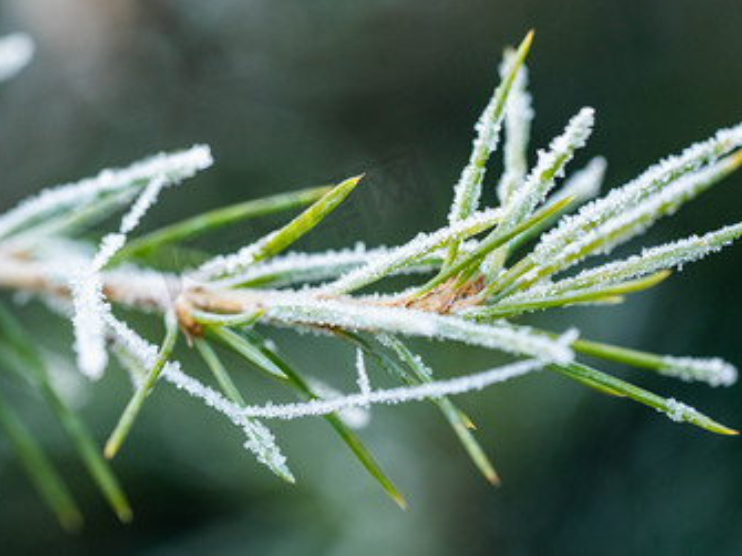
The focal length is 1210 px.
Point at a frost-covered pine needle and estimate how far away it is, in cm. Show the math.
Location: (408, 324)
Opposite edges: (262, 302), (572, 353)
Apparent span = sqrt((572 - 262)^2 + (353 - 302)^2) = 314 px
Actual span ≈ 2.6 cm
Distance from the camera = focal length * actual span / apparent span = 1210 * 2.6 / 314 = 10.0 cm
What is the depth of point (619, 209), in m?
0.100
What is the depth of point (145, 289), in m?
0.126
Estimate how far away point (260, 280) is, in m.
0.119
